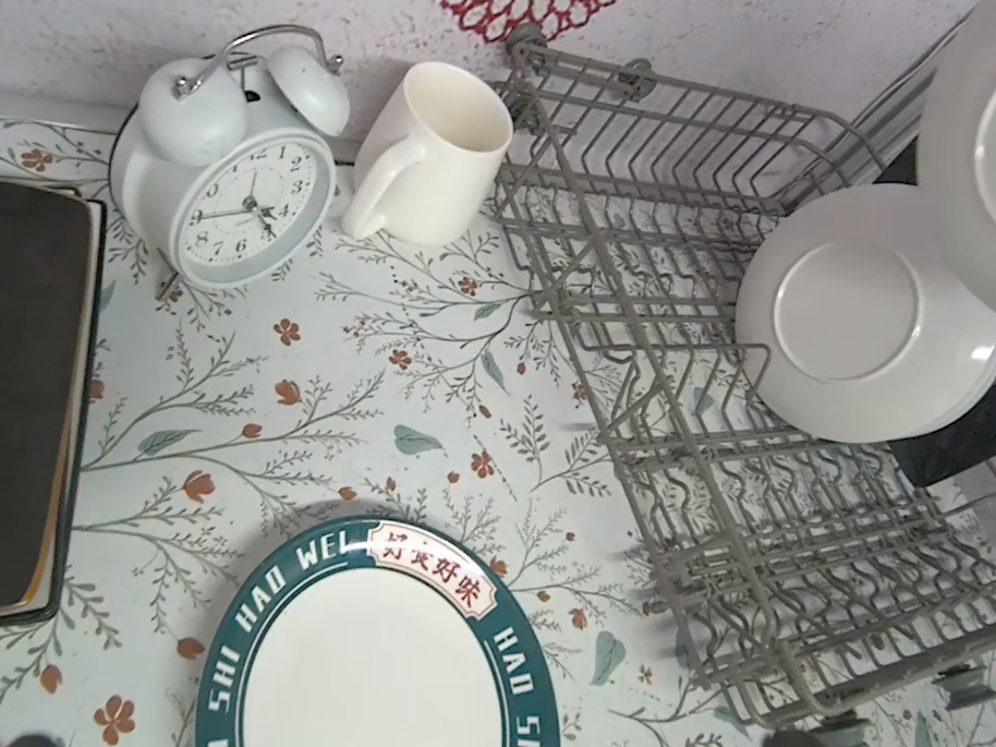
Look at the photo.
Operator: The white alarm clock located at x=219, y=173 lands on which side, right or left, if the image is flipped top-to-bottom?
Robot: Left
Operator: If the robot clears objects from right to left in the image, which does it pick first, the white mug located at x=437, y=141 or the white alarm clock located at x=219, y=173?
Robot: The white mug
